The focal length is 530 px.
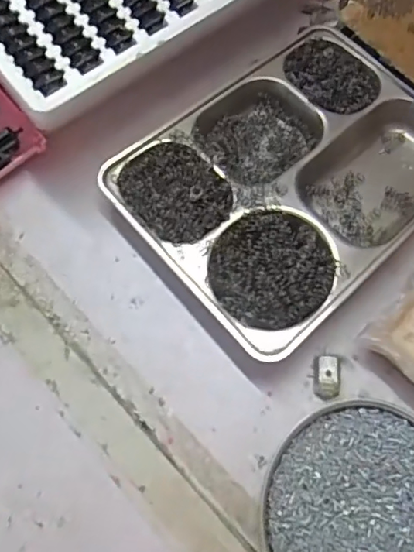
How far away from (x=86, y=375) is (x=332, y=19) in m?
0.424

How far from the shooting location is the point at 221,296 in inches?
16.26

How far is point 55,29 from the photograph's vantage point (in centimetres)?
41.7

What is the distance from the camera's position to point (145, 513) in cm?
39.3

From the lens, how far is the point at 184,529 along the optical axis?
1.271 ft

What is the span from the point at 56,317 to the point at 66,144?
165 mm

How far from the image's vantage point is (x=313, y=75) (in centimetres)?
48.0

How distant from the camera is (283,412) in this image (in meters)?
0.412

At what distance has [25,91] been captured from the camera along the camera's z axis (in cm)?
41.0

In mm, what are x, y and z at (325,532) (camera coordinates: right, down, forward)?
(81, 158, 368)

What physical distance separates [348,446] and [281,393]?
2.42 inches

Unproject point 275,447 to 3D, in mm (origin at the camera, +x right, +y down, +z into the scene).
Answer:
(54, 117, 403)

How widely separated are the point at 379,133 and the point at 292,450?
29.2 cm

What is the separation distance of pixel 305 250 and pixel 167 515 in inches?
7.97

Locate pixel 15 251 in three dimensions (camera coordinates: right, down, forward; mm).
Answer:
(-152, -28, 476)

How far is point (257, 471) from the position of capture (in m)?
0.401

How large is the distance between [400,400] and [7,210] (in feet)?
1.184

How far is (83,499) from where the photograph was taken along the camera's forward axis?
15.78 inches
